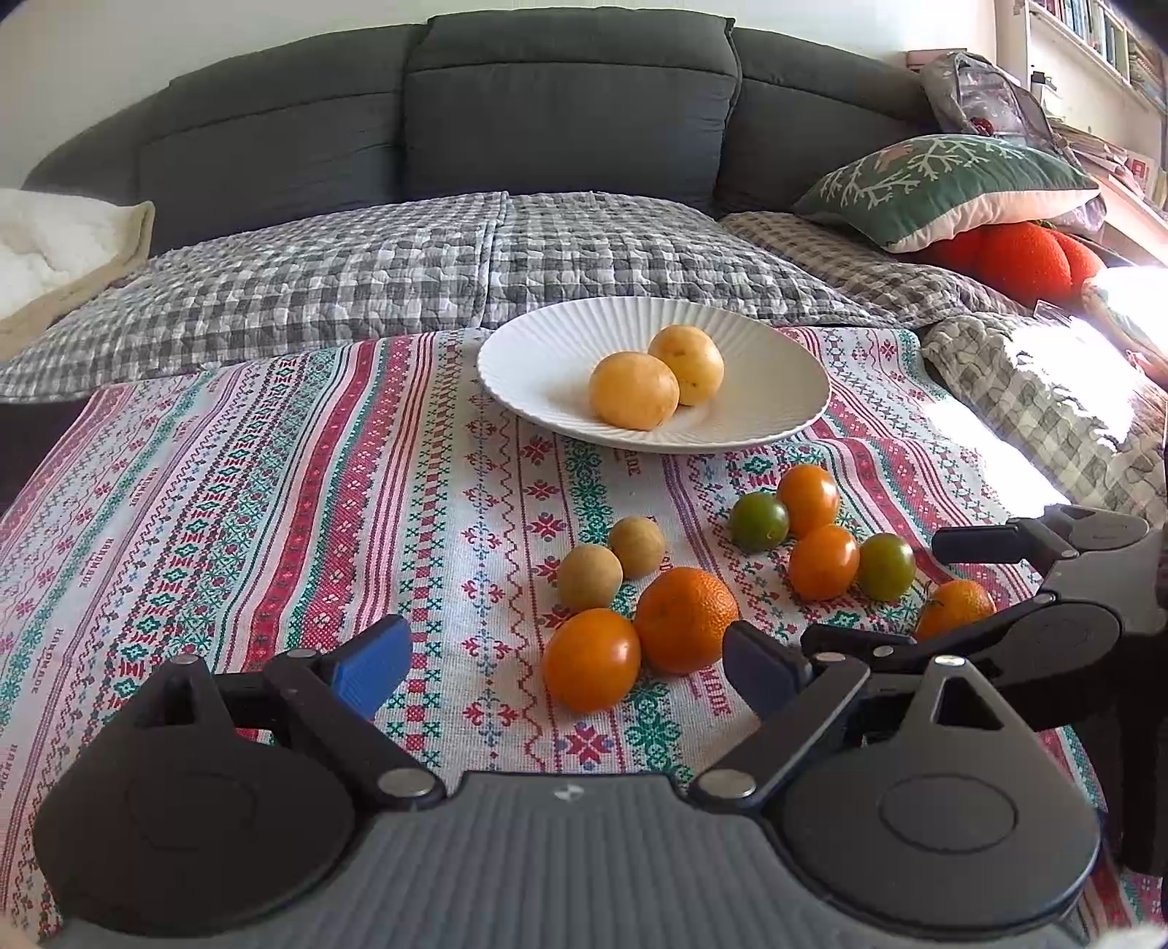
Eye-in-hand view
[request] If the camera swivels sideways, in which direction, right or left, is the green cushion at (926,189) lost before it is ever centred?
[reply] Left.
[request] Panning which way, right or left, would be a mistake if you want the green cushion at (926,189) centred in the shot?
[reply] Left.
